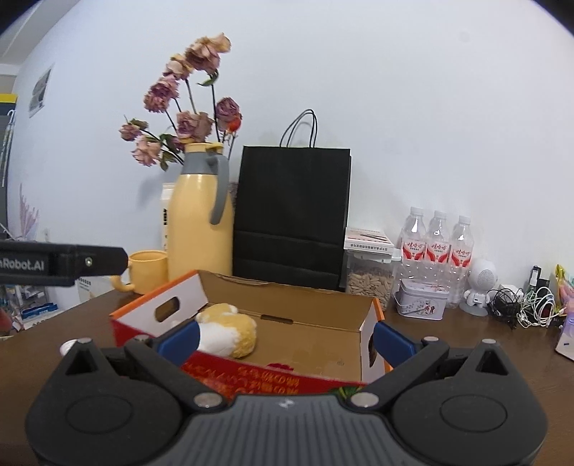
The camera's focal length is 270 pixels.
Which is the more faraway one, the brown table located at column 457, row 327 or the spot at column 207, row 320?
The brown table located at column 457, row 327.
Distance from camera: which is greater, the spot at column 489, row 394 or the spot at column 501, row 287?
The spot at column 501, row 287.
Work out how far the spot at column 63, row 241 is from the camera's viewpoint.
About 103.7 centimeters.
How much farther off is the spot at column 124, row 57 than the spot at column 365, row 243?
About 23.6 centimeters.
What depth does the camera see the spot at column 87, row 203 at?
About 91.6 centimeters.
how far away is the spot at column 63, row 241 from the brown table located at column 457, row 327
About 166.0 centimeters.
